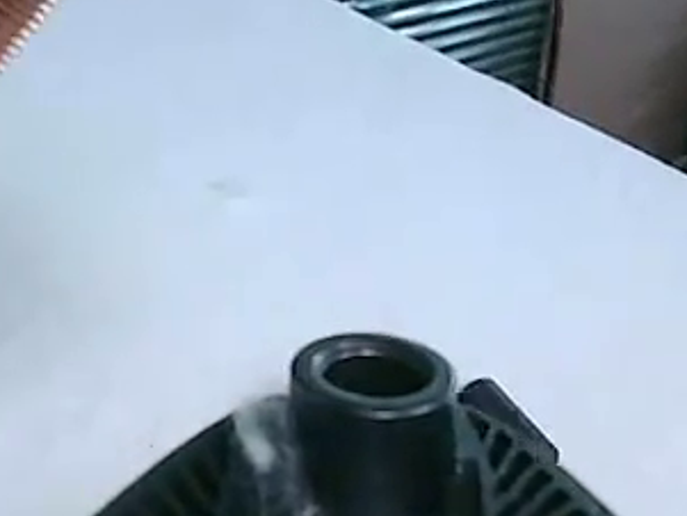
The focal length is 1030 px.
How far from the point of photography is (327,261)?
41.4 cm

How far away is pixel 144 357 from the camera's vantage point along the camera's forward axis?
13.75 inches

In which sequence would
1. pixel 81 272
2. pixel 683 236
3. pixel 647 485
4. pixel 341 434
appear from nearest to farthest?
1. pixel 341 434
2. pixel 647 485
3. pixel 81 272
4. pixel 683 236

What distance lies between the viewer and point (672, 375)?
0.367 metres

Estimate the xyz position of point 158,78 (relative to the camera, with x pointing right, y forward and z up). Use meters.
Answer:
(-0.095, 0.548, 0.092)

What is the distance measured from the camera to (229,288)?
1.281ft

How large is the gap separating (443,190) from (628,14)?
31.49 inches

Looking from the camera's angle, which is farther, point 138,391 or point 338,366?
point 138,391

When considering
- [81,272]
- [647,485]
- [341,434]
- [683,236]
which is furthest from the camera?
[683,236]

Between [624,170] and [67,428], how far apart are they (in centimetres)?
31.8

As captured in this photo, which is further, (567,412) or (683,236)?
(683,236)

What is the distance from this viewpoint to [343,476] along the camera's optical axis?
11.3cm

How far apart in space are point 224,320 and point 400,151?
17.0 centimetres

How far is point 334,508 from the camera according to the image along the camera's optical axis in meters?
0.115

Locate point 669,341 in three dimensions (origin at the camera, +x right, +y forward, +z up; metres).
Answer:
(0.125, 0.386, -0.032)

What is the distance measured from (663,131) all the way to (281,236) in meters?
1.015

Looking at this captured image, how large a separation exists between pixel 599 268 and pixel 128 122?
0.230m

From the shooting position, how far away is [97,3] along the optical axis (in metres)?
0.636

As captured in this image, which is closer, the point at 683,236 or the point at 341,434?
the point at 341,434

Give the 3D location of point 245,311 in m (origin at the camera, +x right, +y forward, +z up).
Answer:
(-0.036, 0.378, -0.020)

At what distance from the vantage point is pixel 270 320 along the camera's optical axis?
37.5 cm

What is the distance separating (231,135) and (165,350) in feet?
0.561

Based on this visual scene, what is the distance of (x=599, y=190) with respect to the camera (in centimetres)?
49.4
